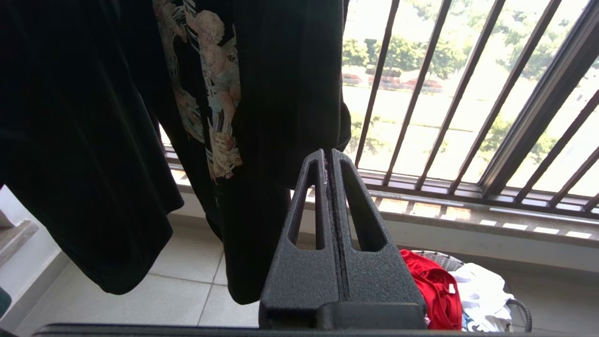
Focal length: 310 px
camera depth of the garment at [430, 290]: 77.5 centimeters
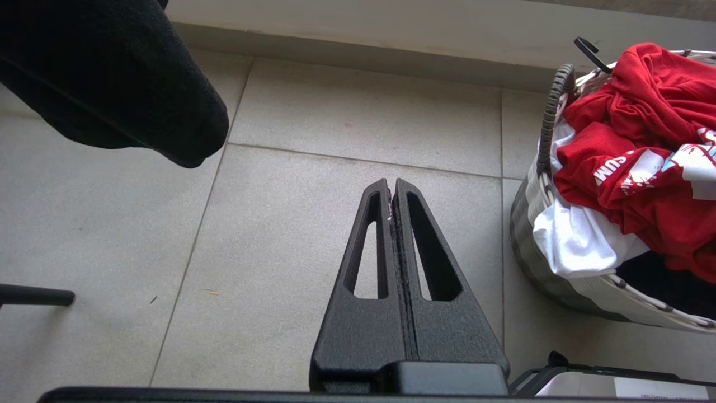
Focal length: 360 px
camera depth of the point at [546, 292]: 62.1 centimeters
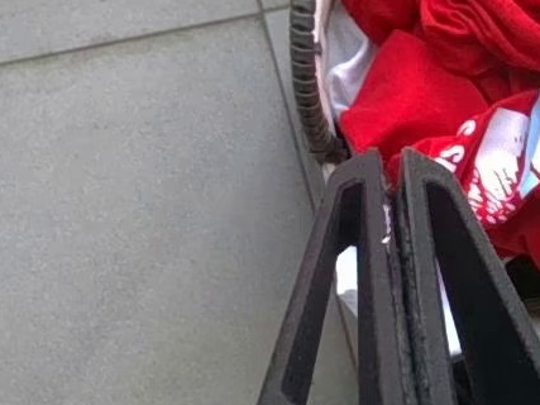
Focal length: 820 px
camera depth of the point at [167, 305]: 75.4 centimeters
